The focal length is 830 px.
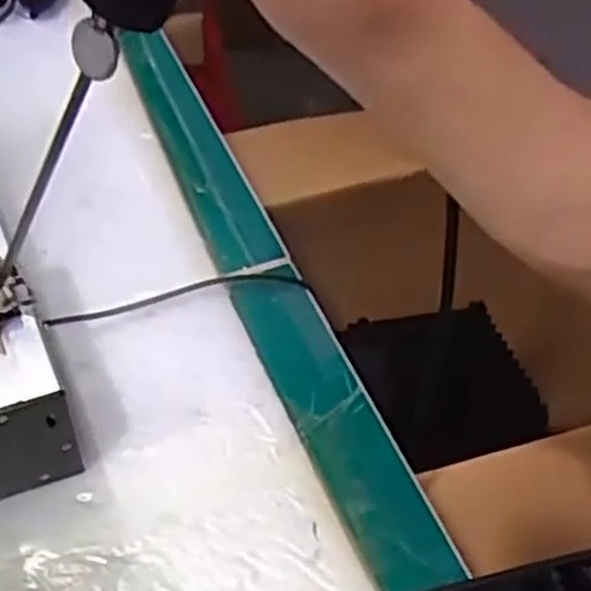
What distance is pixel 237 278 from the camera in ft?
1.683

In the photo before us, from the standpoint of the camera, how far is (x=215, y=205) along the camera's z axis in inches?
22.02

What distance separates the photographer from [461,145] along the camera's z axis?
0.329m

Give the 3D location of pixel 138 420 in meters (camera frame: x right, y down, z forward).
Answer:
(-0.085, 0.068, 0.441)

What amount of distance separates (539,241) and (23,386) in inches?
9.08

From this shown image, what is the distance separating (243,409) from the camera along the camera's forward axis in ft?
1.479

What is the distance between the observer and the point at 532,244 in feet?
1.203

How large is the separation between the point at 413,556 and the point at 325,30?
253 mm

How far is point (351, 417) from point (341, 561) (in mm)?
91

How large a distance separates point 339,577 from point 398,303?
899 millimetres

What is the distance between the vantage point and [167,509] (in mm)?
407

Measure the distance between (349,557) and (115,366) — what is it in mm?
170

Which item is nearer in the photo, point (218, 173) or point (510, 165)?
point (510, 165)

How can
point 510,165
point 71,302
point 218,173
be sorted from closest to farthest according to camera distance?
1. point 510,165
2. point 71,302
3. point 218,173

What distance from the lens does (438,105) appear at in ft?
1.036

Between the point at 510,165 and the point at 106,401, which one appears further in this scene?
the point at 106,401

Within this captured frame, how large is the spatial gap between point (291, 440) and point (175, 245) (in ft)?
0.533

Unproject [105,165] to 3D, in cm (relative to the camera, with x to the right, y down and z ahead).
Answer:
(-12.8, -8.3, 57.1)

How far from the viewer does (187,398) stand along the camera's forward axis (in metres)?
0.452

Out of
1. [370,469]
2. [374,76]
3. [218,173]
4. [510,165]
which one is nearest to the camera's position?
[374,76]

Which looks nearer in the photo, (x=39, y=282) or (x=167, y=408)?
(x=167, y=408)

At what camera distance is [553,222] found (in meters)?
0.356

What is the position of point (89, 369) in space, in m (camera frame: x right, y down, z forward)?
(-0.116, 0.042, 0.462)
